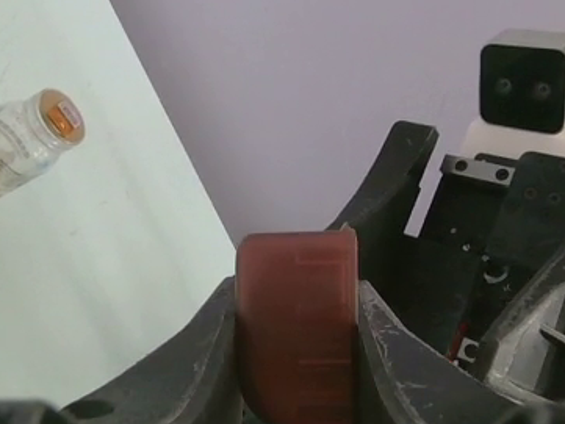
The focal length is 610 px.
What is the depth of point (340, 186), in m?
0.785
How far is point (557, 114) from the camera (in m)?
0.283
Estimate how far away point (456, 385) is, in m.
0.087
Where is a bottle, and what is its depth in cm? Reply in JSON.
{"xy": [5, 149], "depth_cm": 38.0}
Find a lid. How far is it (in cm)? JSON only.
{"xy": [60, 114], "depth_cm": 38.4}
